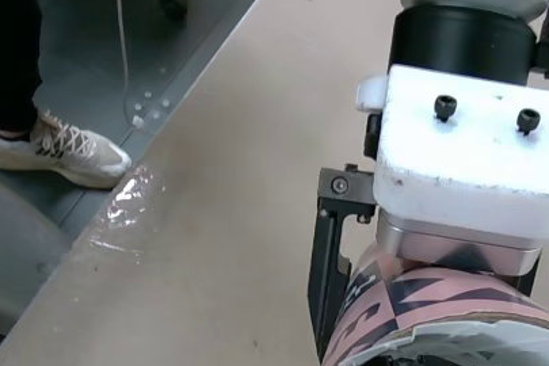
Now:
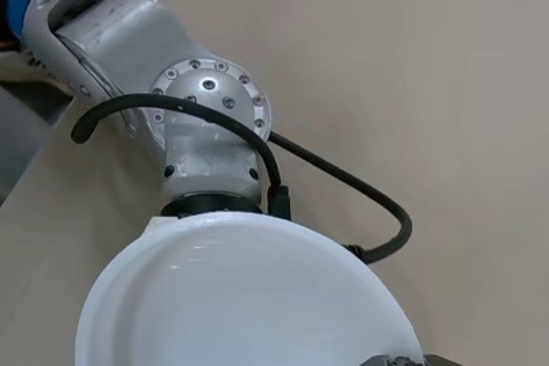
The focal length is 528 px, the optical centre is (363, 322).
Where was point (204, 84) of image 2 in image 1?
moved
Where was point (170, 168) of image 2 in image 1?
moved
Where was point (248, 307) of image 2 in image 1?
out of view
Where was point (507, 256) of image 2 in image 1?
out of view
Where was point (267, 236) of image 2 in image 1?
moved
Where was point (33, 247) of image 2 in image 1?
out of view
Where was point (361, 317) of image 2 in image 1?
moved
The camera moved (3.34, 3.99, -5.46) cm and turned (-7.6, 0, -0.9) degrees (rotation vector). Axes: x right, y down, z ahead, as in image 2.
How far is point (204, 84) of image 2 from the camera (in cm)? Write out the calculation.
Match in image 1: it moved, so can't triangulate
Estimated depth ≈ 23.5 cm
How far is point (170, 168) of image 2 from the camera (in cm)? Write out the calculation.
Match in image 1: it moved, so can't triangulate
Estimated depth ≈ 22.8 cm
